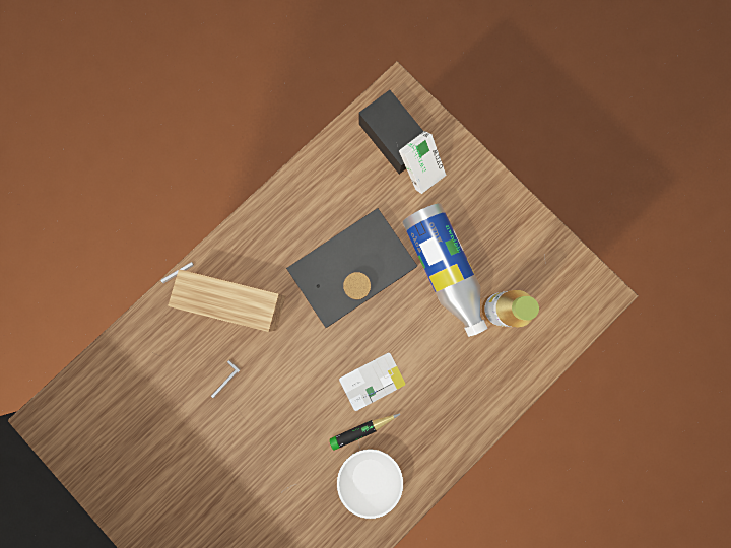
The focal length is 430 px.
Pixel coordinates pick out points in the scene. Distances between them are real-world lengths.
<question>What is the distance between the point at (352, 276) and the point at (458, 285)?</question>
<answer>15.0 centimeters</answer>
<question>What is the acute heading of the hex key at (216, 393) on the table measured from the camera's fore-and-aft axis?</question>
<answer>42 degrees</answer>
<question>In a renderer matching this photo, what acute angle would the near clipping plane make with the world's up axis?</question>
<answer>85 degrees</answer>
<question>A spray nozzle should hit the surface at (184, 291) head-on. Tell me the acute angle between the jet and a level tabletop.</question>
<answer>90 degrees</answer>
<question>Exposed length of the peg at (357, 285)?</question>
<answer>1.8 centimeters</answer>
